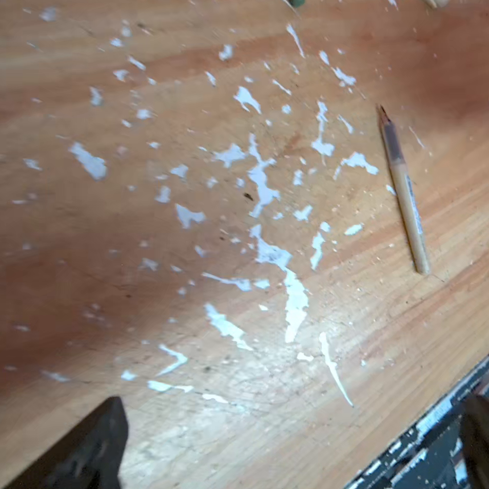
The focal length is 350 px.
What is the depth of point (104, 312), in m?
0.177
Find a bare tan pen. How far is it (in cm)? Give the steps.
Pixel: (396, 161)
Opposite edges: (383, 110), (425, 274)
Size in pixels = sqrt((425 - 383)**2 + (274 - 110)**2) = 169 px
True size ~ 12.1 cm
Distance = focal length * true size / size in pixels = 350 * 12.1 / 169 = 25.1 cm
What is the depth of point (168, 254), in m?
0.193
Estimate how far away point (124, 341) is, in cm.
17.9
